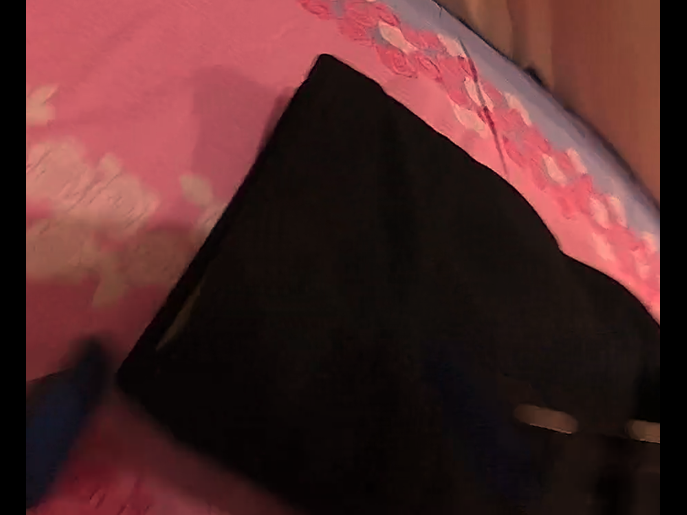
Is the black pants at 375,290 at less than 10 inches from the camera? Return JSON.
{"value": true}
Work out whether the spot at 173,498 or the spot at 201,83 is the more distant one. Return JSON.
{"value": "spot at 201,83"}
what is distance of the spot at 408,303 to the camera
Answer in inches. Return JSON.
{"value_in": 7}
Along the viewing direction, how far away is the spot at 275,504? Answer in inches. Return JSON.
{"value_in": 5}
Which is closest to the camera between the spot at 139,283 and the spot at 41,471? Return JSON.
{"value": "spot at 41,471"}
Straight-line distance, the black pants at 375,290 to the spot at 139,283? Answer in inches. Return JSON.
{"value_in": 3}
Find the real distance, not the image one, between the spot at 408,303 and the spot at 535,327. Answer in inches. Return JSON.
{"value_in": 4}
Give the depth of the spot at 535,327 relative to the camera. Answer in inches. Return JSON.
{"value_in": 9}
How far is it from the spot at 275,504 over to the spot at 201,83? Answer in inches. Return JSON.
{"value_in": 7}
